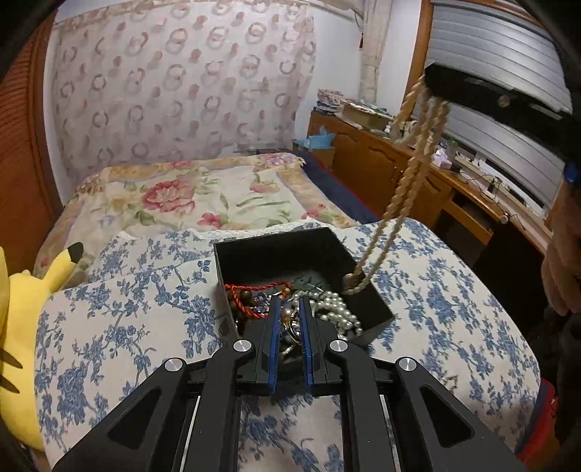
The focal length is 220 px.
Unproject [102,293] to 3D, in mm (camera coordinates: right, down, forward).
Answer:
(-222, 55, 190)

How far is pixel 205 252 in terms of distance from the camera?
1.982 feet

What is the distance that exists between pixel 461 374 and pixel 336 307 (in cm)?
19.2

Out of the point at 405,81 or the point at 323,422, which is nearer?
the point at 323,422

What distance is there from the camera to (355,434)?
40mm

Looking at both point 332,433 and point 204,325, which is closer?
point 332,433

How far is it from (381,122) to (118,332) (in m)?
1.90

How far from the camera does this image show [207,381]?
5.9 cm

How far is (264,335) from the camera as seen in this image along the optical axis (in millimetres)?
87

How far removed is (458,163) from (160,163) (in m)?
1.97

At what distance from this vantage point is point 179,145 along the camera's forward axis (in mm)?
1584

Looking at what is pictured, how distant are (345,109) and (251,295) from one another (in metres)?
1.87

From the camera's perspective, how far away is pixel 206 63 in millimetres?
1212

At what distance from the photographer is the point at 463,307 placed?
0.26m

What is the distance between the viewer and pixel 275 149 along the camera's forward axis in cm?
200.0

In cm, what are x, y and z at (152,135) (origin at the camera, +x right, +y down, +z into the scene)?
(-112.1, -90.9, 139.6)

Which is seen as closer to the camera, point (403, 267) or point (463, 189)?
point (403, 267)

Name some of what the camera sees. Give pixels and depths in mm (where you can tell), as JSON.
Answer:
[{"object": "wooden dresser", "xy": [399, 163], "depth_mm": 1282}, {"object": "cushion", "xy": [120, 320], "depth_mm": 176}, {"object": "black open box", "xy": [374, 309], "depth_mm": 193}, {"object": "yellow plush toy", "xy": [21, 320]}, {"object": "red cord", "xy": [236, 301]}]
